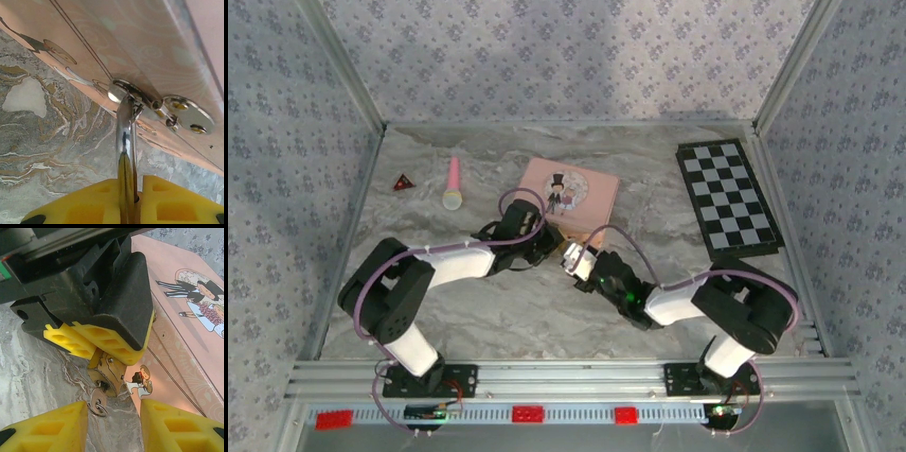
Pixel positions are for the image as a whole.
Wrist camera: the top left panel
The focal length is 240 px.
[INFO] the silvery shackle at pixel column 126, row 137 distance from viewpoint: 7.0 cm
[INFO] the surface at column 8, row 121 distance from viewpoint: 10.8 cm
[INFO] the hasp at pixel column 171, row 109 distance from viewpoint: 7.7 cm
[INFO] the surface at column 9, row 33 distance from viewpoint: 9.6 cm
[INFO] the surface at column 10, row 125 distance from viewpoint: 11.0 cm
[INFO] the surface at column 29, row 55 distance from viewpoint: 10.7 cm
